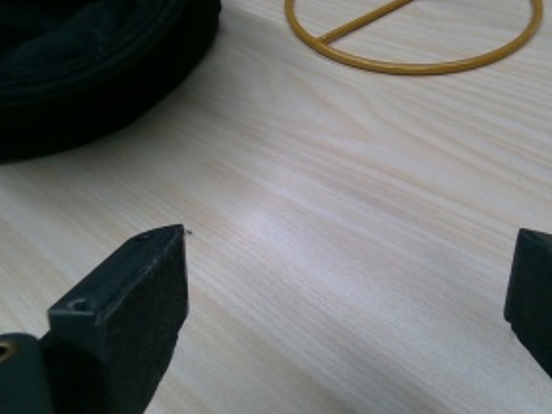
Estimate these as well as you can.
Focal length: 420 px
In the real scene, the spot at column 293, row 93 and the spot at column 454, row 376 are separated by 15.8 cm, point to point.
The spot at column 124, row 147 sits 21.6 cm from the camera.
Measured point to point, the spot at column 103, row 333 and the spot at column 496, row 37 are 25.8 cm apart.
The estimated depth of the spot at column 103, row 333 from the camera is 6.4 cm.
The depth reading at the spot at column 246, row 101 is 22.7 cm.
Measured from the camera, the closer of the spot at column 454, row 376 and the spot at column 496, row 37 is the spot at column 454, row 376.
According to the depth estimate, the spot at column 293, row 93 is 22.7 cm from the camera.
